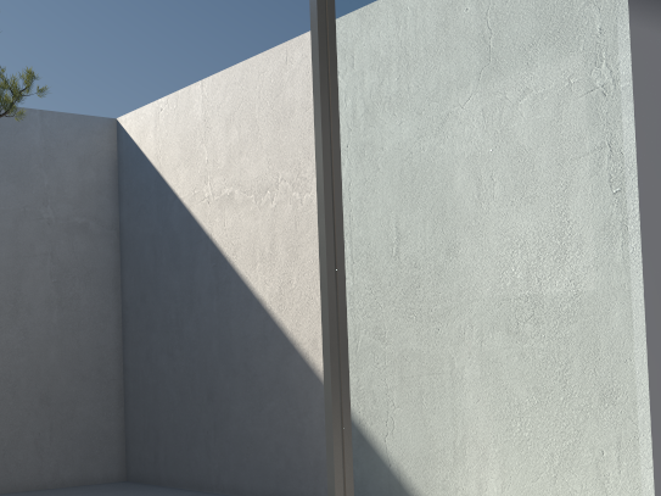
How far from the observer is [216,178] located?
711 cm

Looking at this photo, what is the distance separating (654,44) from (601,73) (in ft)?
0.43

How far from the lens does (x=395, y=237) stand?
2.03 meters

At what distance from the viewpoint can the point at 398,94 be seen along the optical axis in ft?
6.80

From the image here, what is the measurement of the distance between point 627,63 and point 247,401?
458 centimetres

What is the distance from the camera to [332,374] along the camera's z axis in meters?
1.89

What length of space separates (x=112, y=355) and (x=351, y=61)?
635 cm

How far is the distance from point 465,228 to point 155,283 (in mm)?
5782

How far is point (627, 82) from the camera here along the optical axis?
8.26 ft

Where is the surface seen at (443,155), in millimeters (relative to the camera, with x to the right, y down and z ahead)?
(222, -180, 2129)

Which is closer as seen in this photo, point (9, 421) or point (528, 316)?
point (528, 316)

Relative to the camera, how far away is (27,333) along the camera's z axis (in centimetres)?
764

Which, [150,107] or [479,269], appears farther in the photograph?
[150,107]

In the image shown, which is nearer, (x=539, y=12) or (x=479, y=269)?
(x=479, y=269)

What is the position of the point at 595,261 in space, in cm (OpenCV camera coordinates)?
(58, 3, 238)

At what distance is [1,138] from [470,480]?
20.7 ft

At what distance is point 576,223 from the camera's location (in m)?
2.35

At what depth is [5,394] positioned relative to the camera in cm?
749

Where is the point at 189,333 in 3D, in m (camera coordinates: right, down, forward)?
(-0.96, 0.58, 7.31)

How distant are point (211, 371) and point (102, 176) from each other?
77.3 inches

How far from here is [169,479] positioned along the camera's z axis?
24.5 ft

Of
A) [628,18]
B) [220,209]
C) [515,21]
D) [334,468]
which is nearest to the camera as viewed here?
[334,468]

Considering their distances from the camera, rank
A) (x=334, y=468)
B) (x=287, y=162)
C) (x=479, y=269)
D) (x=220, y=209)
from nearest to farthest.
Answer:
(x=334, y=468), (x=479, y=269), (x=287, y=162), (x=220, y=209)
